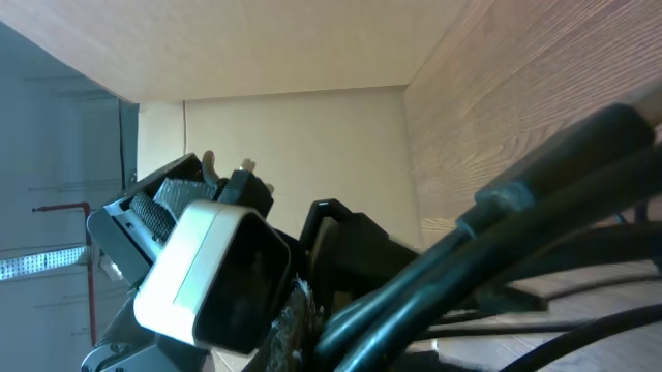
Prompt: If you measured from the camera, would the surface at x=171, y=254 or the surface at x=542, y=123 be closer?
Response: The surface at x=171, y=254

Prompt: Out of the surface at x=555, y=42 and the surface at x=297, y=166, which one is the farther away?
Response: The surface at x=297, y=166

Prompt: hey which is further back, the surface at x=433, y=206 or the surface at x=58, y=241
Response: The surface at x=58, y=241

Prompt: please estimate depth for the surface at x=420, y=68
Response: 81.6 cm

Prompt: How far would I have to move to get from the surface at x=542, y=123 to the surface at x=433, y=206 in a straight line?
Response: 42.7 cm

